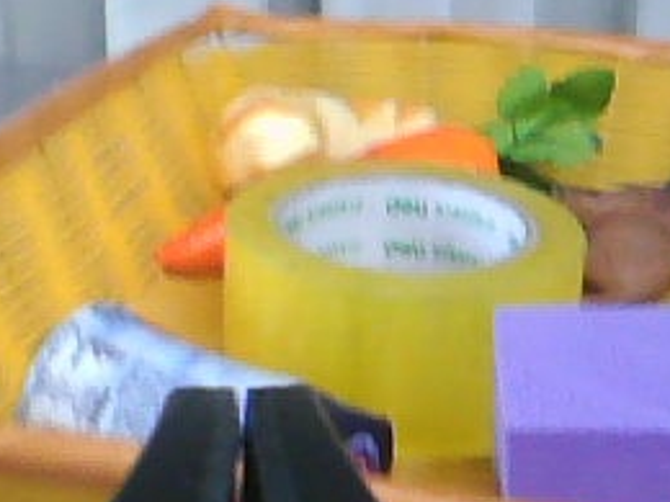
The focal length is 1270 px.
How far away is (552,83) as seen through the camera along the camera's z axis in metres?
0.522

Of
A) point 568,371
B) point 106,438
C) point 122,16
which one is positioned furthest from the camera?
point 122,16

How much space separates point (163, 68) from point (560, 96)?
16.4cm

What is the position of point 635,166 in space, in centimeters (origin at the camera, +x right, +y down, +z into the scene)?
(12.8, -3.7, 55.7)

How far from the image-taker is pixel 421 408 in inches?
13.96

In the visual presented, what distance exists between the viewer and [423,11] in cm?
74.2

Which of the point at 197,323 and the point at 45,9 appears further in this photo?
the point at 45,9

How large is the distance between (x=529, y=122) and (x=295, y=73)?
113 millimetres

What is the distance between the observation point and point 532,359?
28.9 cm

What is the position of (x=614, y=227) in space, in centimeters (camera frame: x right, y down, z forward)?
(9.9, -0.9, 46.0)

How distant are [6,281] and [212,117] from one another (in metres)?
0.194

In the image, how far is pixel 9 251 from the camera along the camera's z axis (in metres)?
0.378

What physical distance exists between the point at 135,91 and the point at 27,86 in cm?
24.6

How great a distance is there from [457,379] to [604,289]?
0.111 meters

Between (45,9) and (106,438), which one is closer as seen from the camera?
(106,438)

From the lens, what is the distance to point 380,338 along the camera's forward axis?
1.132 feet

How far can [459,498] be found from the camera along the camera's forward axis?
221mm

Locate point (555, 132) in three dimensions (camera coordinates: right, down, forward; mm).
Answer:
(90, -49, 528)

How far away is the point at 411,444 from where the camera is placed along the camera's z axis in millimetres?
361

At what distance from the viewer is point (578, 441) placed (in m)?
0.261

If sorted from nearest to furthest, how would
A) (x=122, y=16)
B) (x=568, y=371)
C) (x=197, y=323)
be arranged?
(x=568, y=371)
(x=197, y=323)
(x=122, y=16)

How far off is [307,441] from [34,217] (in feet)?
1.017
